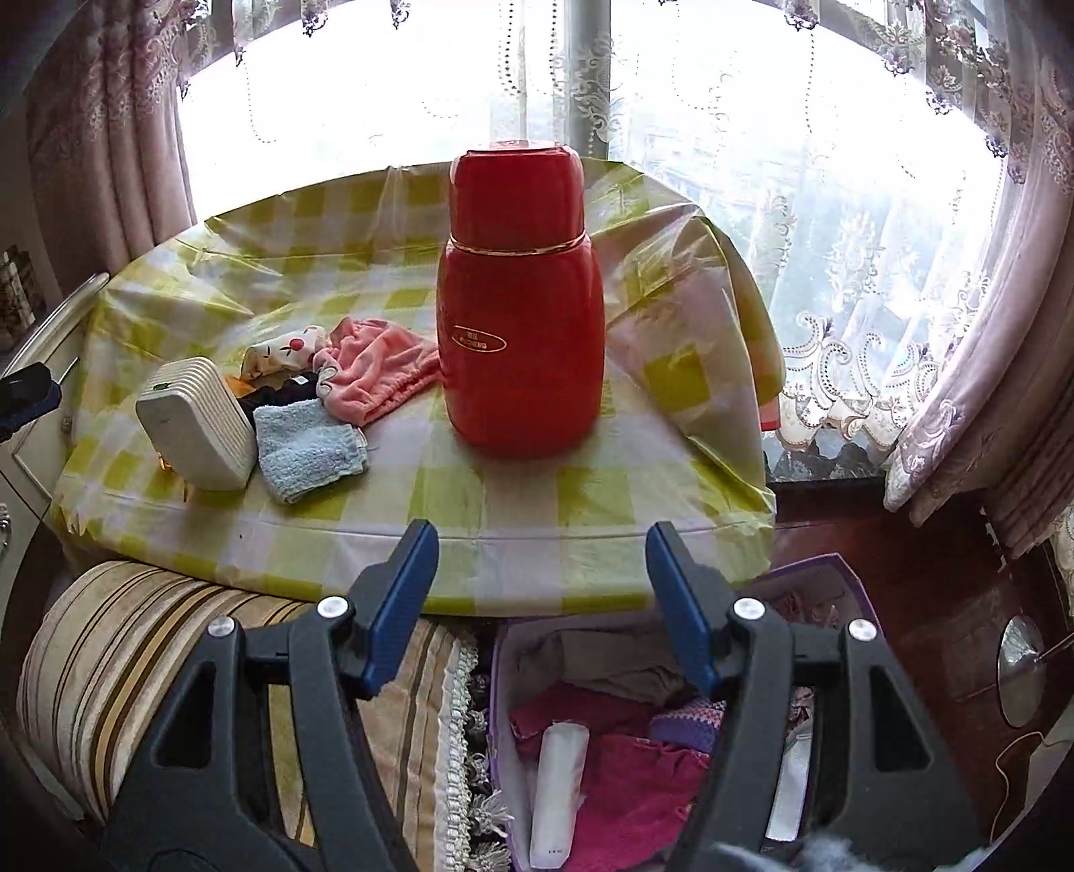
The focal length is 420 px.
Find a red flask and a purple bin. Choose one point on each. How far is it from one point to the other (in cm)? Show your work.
Red flask: at (521, 316), depth ~ 25.4 cm
Purple bin: at (501, 665), depth ~ 25.1 cm
Offset across the image ~ 23.7 cm
Depth offset = 25.4 - 25.1 = 0.3 cm
Straight-line distance = sqrt(offset across the image**2 + depth offset**2) = sqrt(23.7**2 + 0.3**2) = 23.7 cm
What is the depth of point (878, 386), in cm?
82.6
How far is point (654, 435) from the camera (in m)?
0.355
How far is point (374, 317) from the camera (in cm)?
51.8
